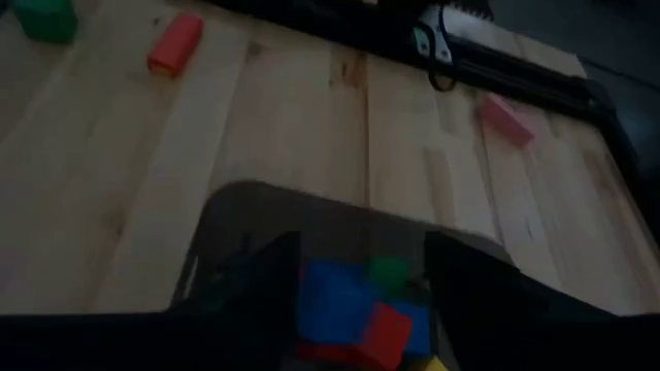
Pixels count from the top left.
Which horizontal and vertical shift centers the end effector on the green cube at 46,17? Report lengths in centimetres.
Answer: 24.0 to the left, 9.0 up
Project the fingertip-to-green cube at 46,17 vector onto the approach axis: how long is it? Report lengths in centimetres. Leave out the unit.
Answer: 19.9
